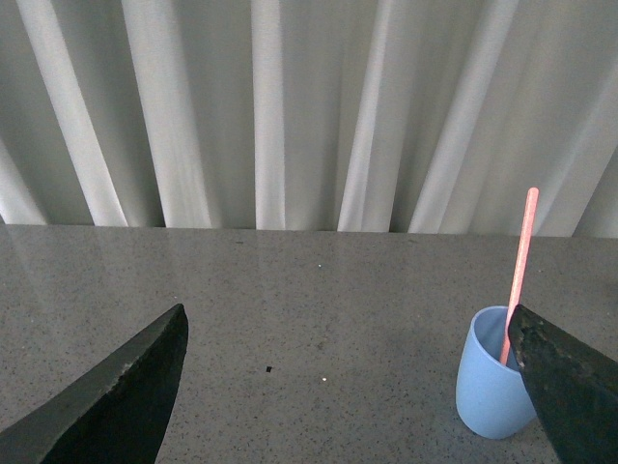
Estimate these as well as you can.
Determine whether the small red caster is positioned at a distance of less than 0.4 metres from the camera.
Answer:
no small red caster in this image
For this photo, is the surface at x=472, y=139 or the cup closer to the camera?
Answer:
the cup
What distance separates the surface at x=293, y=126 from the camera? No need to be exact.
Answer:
0.53 metres
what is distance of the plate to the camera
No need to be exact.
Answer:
not visible
